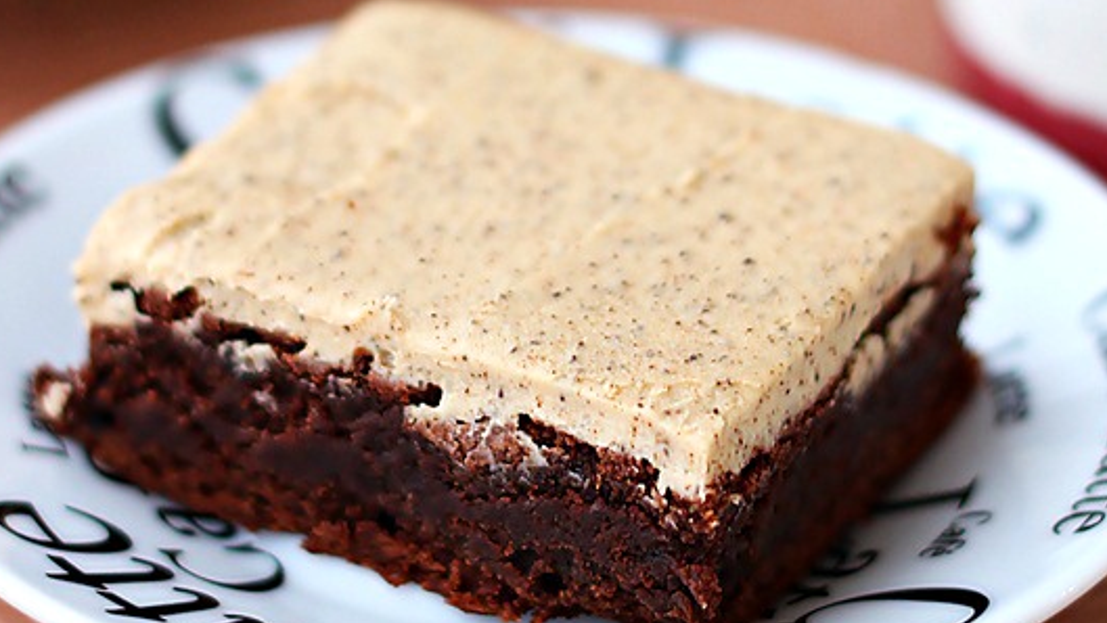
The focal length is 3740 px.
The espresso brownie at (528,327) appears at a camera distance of thirty-eight centimetres.
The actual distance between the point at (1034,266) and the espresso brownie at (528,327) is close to seven centimetres.
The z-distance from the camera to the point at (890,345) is thirty-nine centimetres.
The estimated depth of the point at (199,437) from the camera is forty centimetres.
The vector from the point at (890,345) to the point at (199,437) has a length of seven centimetres.
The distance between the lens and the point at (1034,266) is forty-three centimetres.
